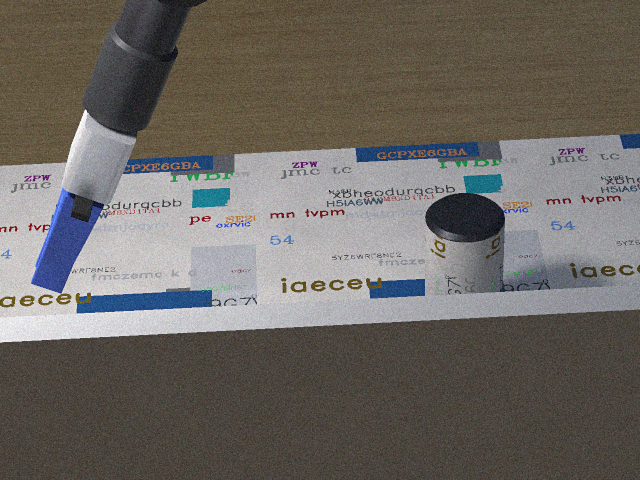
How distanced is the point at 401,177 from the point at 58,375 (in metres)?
0.87

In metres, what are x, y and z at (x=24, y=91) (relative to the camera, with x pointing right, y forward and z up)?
(-0.487, 3.139, 0.245)

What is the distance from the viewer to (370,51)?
3.20 metres

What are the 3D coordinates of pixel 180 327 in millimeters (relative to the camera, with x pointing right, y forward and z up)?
(-72, 983, -45)

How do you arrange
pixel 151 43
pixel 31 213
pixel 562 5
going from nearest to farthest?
pixel 151 43, pixel 31 213, pixel 562 5

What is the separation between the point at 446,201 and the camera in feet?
5.22

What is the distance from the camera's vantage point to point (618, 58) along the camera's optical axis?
315.9cm

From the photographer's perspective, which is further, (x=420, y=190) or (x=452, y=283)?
(x=420, y=190)

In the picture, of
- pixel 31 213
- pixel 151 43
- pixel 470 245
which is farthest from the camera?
pixel 31 213

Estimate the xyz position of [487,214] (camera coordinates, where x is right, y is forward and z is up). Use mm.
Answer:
(139, 1575, 21)

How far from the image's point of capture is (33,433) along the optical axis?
1.02 m

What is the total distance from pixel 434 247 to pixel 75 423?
0.61 metres

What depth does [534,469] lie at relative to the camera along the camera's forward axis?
3.442 feet

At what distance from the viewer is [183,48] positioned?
127.12 inches

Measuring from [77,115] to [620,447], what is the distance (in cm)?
213.3

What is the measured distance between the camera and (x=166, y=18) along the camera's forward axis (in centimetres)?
124.7

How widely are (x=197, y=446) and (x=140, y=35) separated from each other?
1.108ft

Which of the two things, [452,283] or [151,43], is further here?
[452,283]

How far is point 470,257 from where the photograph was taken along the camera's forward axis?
61.56 inches

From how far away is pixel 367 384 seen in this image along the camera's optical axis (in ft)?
3.30

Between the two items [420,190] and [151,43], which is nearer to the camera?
[151,43]

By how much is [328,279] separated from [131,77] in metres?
0.48

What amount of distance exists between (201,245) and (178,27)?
20.33 inches
